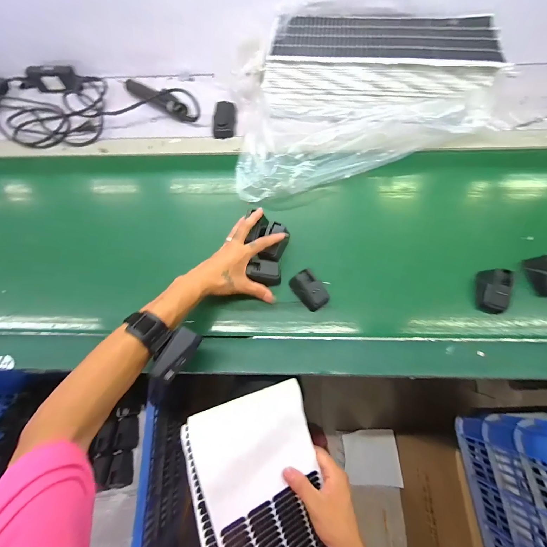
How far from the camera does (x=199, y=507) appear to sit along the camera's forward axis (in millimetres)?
367

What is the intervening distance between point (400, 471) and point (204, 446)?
0.839 meters

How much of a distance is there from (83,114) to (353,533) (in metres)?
0.956

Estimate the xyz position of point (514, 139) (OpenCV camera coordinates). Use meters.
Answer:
(0.498, -0.276, 0.558)

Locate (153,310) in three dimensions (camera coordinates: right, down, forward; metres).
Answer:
(-0.160, 0.049, 0.361)

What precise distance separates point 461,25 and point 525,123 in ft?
0.822

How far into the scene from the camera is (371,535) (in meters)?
0.864

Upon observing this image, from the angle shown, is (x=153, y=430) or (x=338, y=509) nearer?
(x=338, y=509)

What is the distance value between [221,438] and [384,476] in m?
0.816

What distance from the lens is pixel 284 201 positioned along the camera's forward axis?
1.868 feet

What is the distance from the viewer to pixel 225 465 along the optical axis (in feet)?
1.261

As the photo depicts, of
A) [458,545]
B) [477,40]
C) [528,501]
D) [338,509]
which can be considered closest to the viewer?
[338,509]

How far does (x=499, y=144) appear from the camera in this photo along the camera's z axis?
565 millimetres

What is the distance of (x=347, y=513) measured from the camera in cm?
35.8

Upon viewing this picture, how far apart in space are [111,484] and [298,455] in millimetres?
466

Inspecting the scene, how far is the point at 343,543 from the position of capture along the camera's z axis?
346 mm

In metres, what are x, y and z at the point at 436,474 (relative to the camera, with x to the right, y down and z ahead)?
(0.417, 0.512, 0.690)

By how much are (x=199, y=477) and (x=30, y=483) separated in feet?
0.664

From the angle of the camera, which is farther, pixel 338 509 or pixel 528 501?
pixel 528 501

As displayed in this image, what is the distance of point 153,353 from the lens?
1.115ft

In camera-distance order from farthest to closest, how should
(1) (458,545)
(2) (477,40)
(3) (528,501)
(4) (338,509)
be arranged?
1. (1) (458,545)
2. (2) (477,40)
3. (3) (528,501)
4. (4) (338,509)

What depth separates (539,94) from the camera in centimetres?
63.8
